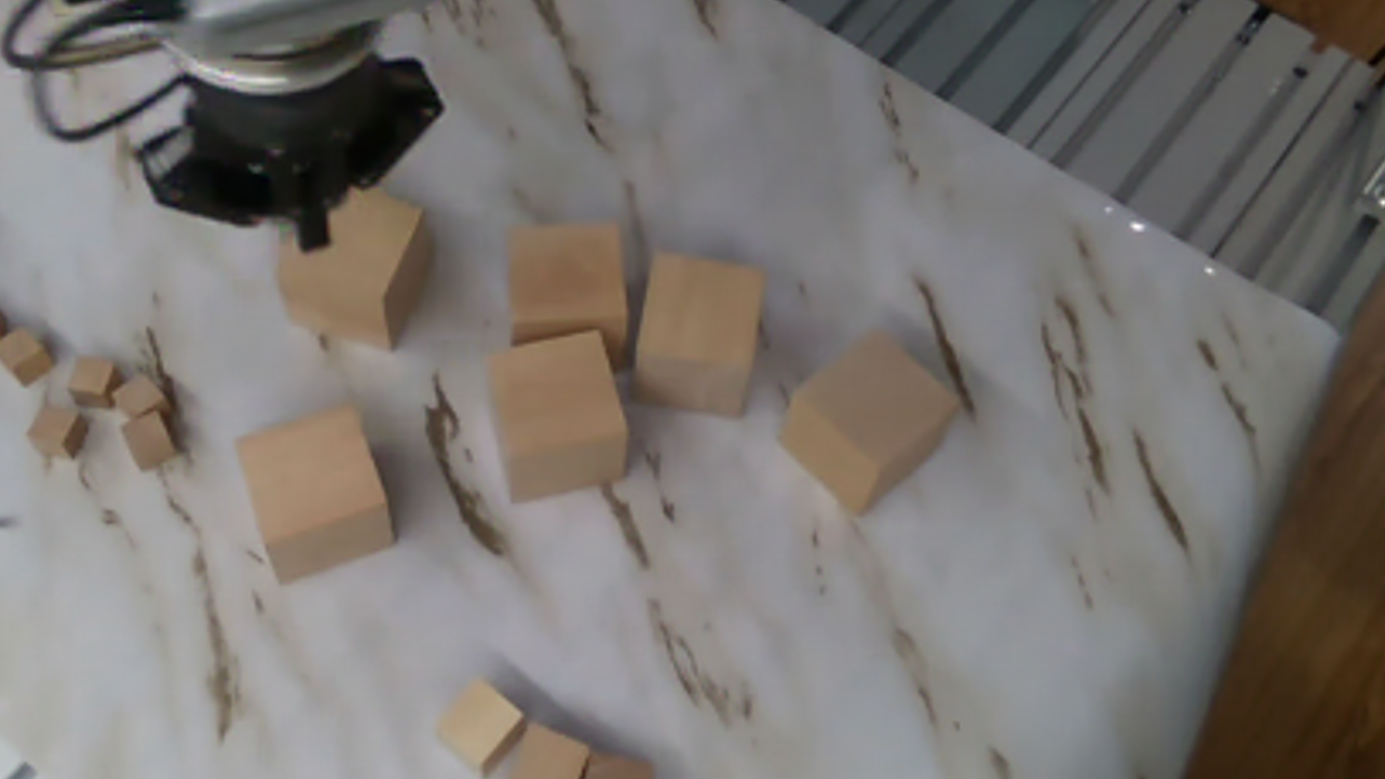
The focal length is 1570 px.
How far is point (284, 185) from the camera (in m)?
0.639
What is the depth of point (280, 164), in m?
0.626
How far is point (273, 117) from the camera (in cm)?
56.4
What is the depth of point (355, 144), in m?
0.671
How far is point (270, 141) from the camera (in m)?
0.577
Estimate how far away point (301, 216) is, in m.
0.676
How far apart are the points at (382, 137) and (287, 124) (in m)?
0.087
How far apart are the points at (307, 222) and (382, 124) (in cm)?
6.4
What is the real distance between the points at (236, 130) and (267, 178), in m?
0.057
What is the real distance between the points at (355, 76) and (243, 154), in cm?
7.4
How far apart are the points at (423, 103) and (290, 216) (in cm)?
8.0
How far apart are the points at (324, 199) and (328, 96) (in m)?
0.108
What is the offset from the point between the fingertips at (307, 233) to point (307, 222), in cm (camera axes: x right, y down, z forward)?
0.4, -0.3, -2.4
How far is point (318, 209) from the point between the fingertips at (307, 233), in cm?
3.8
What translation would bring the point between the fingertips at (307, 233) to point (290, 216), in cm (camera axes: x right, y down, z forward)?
0.0, -0.5, -4.2
